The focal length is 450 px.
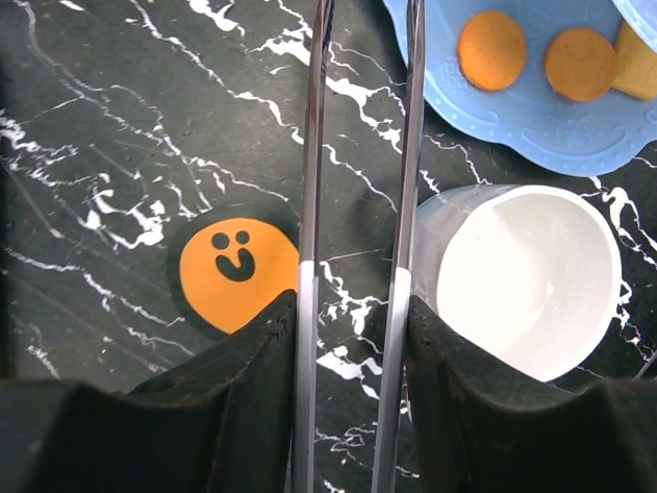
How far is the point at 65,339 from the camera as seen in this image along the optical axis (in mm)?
256

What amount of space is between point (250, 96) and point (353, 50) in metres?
0.06

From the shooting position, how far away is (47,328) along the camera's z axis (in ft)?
0.83

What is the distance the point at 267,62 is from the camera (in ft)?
0.81

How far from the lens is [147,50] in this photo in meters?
0.24

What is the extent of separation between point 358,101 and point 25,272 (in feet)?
0.67

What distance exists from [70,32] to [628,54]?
1.017 ft

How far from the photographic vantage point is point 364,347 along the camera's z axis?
276 millimetres

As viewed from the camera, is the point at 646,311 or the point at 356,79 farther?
the point at 646,311

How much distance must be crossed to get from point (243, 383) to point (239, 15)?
8.78 inches

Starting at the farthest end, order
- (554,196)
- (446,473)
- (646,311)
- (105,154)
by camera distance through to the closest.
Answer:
(646,311), (105,154), (554,196), (446,473)

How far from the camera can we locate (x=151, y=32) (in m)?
0.24

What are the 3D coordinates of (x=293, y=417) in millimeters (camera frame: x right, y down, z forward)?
(-10, 47, 125)

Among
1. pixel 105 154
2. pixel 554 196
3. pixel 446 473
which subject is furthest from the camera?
pixel 105 154

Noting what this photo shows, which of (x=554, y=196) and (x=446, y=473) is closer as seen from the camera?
(x=446, y=473)

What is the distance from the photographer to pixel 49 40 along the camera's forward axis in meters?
0.23

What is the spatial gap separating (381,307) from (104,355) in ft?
0.53

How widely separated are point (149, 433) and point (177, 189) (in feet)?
0.72

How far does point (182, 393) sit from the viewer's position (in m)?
0.07

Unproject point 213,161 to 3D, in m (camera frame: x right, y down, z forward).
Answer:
(-0.062, -0.047, 0.251)

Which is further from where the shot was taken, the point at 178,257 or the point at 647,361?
the point at 647,361

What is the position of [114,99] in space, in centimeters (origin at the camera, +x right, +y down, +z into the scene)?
(-11.1, -7.7, 24.2)

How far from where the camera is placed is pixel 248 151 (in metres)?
0.25
